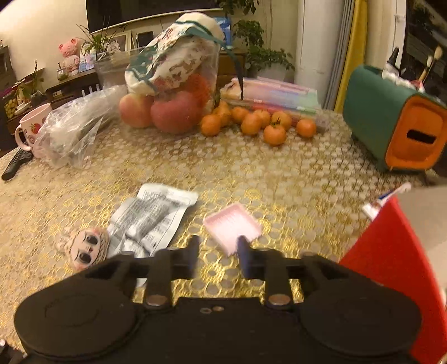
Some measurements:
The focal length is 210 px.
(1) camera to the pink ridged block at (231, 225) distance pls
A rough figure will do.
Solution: 20 centimeters
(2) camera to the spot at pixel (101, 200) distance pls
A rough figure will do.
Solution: 23 centimeters
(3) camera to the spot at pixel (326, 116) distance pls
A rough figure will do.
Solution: 40 centimeters
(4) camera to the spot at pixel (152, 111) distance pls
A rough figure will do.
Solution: 30 centimeters
